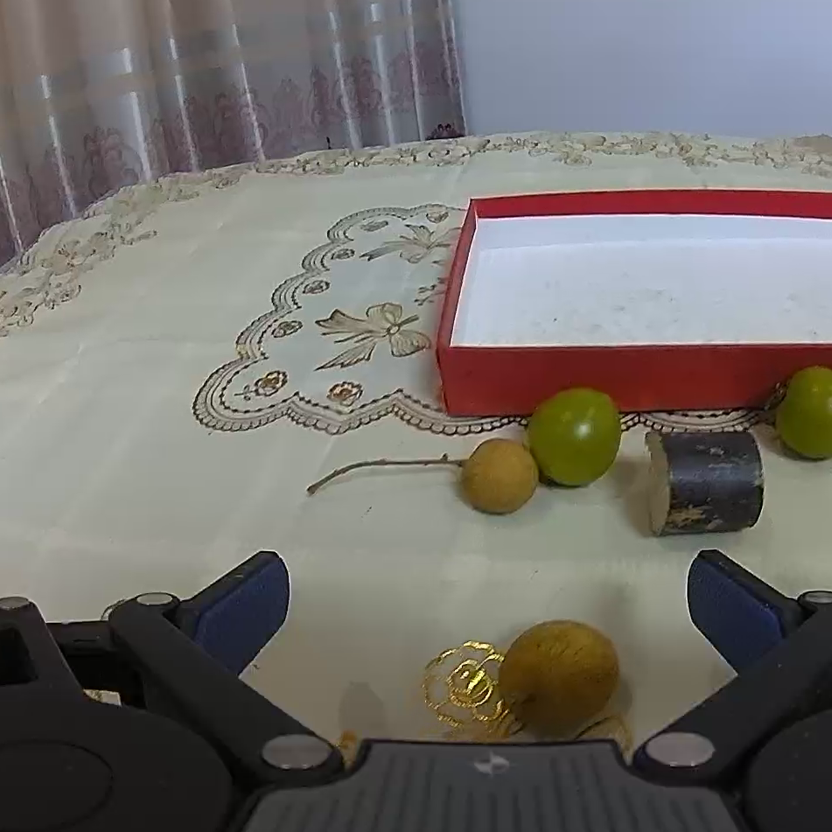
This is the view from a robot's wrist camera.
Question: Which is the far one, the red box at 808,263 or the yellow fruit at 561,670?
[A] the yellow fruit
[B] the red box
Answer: [B]

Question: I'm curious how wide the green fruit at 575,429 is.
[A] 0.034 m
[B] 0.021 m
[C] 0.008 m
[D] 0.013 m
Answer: [A]

